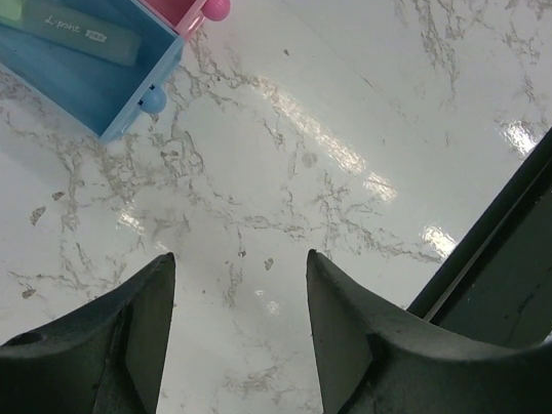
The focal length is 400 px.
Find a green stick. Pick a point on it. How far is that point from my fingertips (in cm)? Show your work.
Where the fingertips would meet: at (239, 261), depth ≈ 14.9 cm
Green stick: at (43, 15), depth ≈ 25.6 cm
Forward = object depth - fingertip depth = 25.6 - 14.9 = 10.7 cm
Right of the fingertips ≈ -12.7 cm
Down from the fingertips ≈ -14.4 cm
Distance = sqrt(forward^2 + right^2 + down^2) = sqrt(10.7^2 + (-12.7)^2 + (-14.4)^2) = 22.0 cm
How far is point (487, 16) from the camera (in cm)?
33.8
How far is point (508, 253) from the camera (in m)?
0.39
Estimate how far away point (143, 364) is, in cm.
10.2
